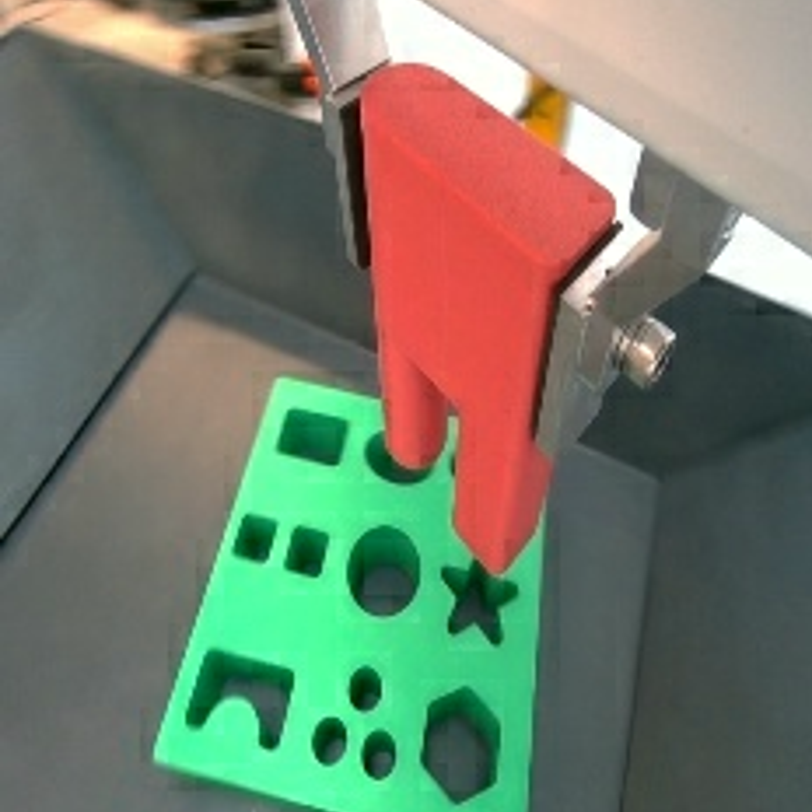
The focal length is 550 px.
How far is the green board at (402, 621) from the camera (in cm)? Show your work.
Actual size ≈ 22.7 cm
Edges: (214, 567), (533, 659)
Size in the image = √((533 - 214)² + (659 - 567)²) = 332 px
Depth = focal length × actual size / size in the image = 550 × 22.7 / 332 = 37.6 cm
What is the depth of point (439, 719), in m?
0.385
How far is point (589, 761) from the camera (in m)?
0.391
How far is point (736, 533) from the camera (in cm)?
40.9
